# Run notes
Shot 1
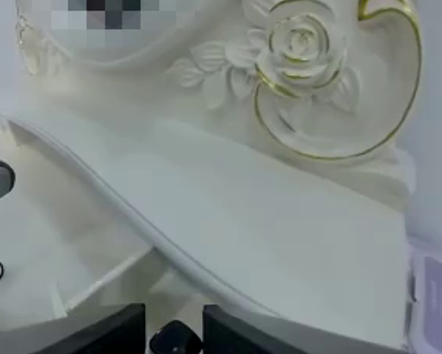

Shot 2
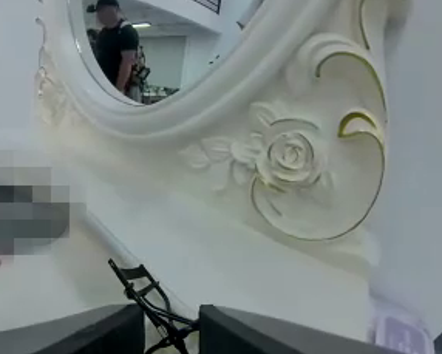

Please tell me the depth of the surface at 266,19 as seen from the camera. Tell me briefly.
I'd say 188 mm.
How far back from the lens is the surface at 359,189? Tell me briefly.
That's 197 mm.
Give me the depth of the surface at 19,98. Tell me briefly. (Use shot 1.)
It's 333 mm away.
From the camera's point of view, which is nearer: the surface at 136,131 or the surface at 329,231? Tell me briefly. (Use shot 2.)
The nearer one is the surface at 329,231.
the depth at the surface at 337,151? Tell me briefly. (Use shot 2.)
Estimated at 201 mm.
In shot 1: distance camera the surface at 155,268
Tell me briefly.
The surface at 155,268 sits about 169 mm away.
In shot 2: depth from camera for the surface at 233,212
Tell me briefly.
Approximately 272 mm.
